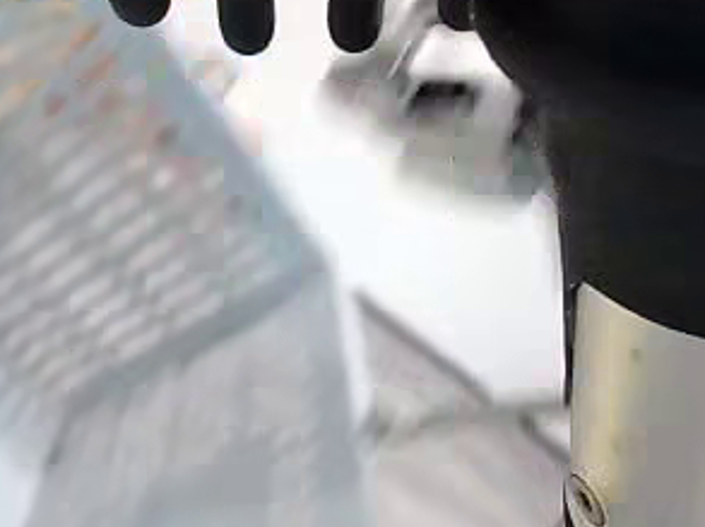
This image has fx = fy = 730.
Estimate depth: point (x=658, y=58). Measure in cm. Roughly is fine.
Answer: 7 cm
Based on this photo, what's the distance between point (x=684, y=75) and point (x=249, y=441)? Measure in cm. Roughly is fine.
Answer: 31 cm
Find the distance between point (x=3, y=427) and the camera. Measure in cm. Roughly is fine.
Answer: 39 cm
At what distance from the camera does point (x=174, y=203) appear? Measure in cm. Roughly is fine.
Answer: 38 cm
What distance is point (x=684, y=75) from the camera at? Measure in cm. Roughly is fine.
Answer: 7 cm
